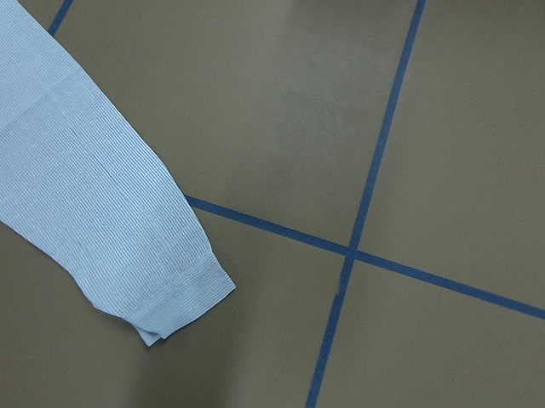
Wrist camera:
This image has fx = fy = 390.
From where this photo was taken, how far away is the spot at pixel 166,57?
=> That's 0.454 m.
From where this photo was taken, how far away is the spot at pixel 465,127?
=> That's 0.454 m.
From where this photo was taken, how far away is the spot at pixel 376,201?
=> That's 0.429 m.
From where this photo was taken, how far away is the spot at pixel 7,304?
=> That's 0.386 m.
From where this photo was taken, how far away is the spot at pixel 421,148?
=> That's 0.445 m.
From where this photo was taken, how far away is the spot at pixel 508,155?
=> That's 0.449 m.
